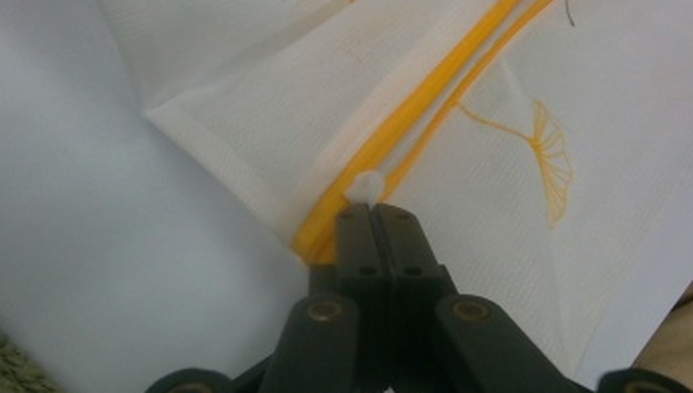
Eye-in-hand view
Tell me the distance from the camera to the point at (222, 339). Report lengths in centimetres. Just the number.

14.8

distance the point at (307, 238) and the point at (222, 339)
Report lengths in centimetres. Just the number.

4.8

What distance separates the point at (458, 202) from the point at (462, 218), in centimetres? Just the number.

0.7

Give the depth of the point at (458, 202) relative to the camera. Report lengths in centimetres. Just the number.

17.7

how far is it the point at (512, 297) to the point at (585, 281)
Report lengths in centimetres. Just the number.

4.4

